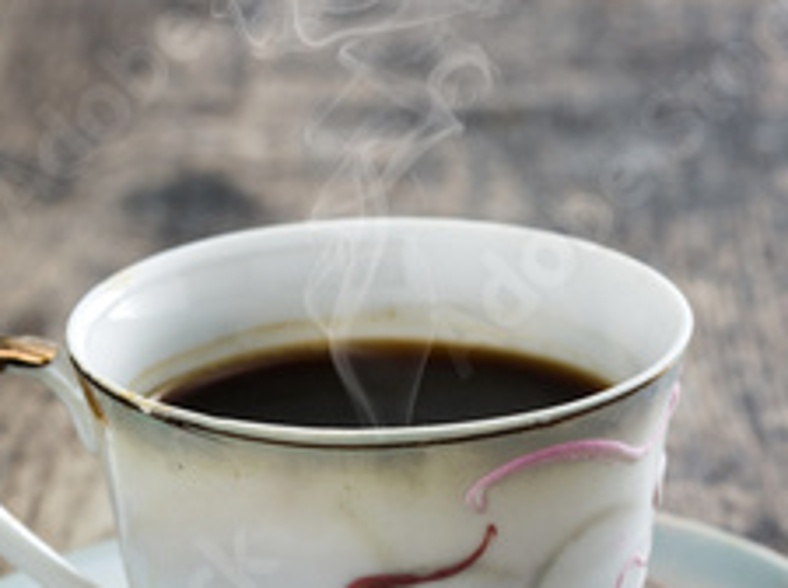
> Estimate how far from the lens the cup rim is. I need it in millimeters. Format: JSON
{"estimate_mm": 422}
> Depth of pixel (369, 309) from the viewer (millimeters)? Format: JSON
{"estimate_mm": 497}
> Which is the more distant of the white porcelain cup at (362, 533) and pixel (719, 407)? Format: JSON
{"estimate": "pixel (719, 407)"}
> Say the depth of pixel (576, 285). I need it in millimeters. Format: JSON
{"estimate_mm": 481}
